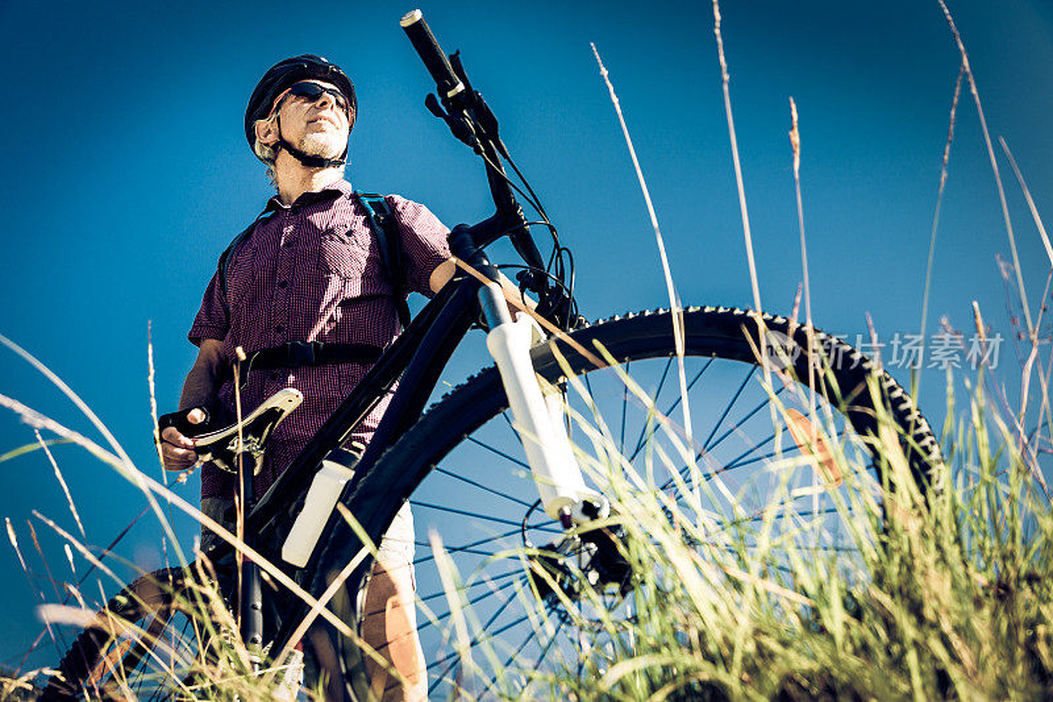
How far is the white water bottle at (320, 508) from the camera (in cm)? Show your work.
Opposite edges: (347, 449), (288, 564)
True size ≈ 25.5 cm
Size in pixels = √((347 - 288)² + (564 - 449)²) = 129 px
Focal length ≈ 700 px
Depth = focal length × true size / size in pixels = 700 × 25.5 / 129 = 138.4 cm
